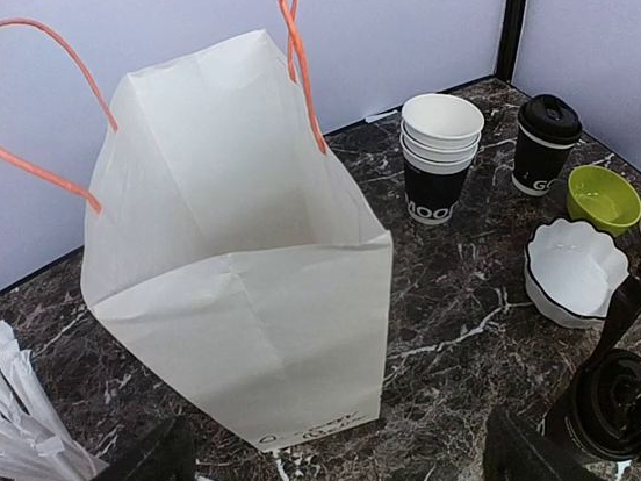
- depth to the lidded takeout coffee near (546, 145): 42.4 cm
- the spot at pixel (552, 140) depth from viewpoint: 41.5 cm
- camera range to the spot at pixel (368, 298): 16.2 cm
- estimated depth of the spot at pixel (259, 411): 23.5 cm
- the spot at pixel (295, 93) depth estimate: 21.7 cm
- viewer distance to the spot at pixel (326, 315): 16.8 cm
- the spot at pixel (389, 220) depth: 49.6 cm
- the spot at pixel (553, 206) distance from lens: 48.5 cm
